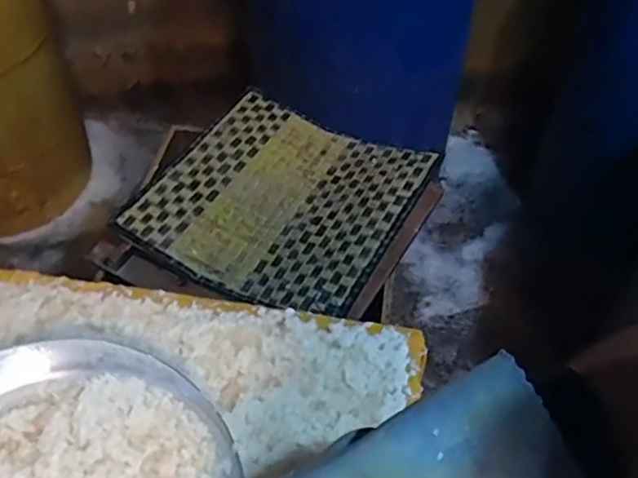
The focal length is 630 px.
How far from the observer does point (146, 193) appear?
1.206 meters

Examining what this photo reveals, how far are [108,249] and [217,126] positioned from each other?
37.1cm

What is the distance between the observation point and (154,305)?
0.640m

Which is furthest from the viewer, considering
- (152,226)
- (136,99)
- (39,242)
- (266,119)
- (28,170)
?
(136,99)

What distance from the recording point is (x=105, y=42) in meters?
2.076

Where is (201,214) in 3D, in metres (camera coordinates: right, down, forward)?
(-0.226, -0.046, 1.211)

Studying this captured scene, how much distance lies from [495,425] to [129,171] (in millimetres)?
2106

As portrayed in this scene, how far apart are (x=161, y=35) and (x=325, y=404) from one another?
1.731 meters

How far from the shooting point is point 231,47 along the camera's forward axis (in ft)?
6.507

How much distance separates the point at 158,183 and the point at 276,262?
0.287m

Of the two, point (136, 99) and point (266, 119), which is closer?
point (266, 119)

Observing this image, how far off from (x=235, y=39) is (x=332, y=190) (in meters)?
0.901

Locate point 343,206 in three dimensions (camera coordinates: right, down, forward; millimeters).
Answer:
(47, -63, 1224)

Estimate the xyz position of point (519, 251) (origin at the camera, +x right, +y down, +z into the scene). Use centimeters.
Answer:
(67.6, 4.3, 211.9)

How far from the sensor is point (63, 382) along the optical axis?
1.798 ft

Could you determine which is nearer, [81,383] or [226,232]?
[81,383]

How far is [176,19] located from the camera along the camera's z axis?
195.2 centimetres

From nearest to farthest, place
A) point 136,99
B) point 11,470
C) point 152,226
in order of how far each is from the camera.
point 11,470
point 152,226
point 136,99

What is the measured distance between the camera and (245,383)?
23.03 inches

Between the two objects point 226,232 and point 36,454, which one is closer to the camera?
point 36,454

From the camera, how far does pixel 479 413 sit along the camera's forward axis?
1.200ft

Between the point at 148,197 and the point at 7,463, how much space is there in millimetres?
743

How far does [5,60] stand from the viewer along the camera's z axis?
1.565 m
